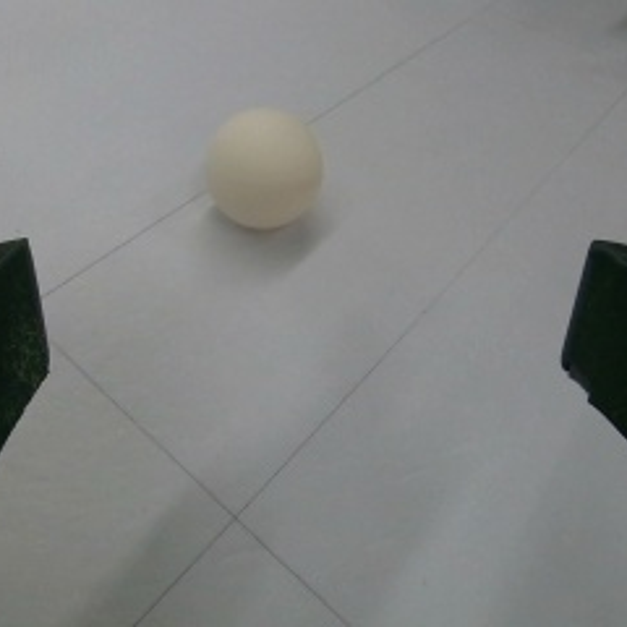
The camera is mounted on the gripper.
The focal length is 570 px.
**Measure the width of the white ball from the image. In centimetres, please.**
3.8 cm

